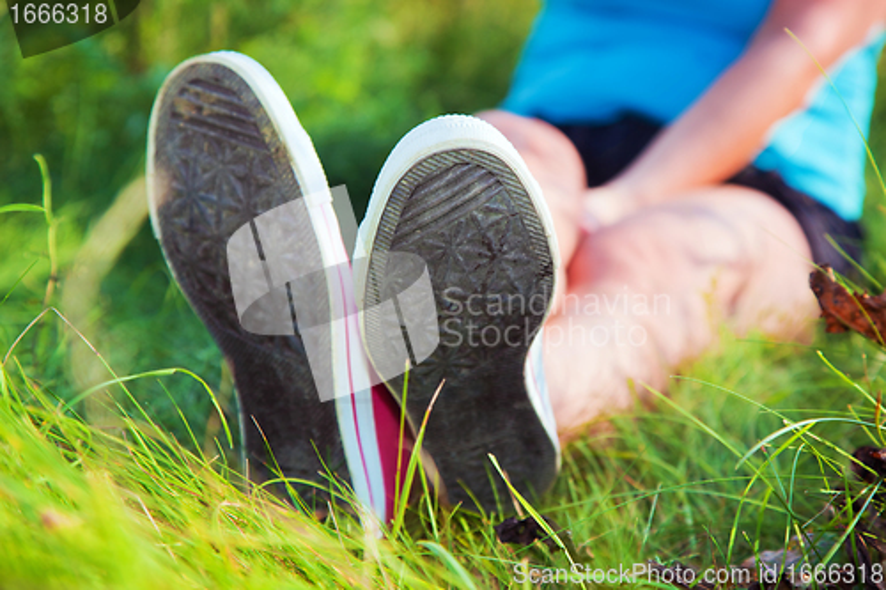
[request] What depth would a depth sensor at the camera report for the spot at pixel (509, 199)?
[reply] 41.5 cm.
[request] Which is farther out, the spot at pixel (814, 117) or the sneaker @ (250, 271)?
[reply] The spot at pixel (814, 117).
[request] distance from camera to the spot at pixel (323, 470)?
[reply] 47.4 cm.
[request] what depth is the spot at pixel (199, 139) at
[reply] 46.1 cm.
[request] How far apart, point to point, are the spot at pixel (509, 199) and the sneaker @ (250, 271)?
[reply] 14.6 cm.
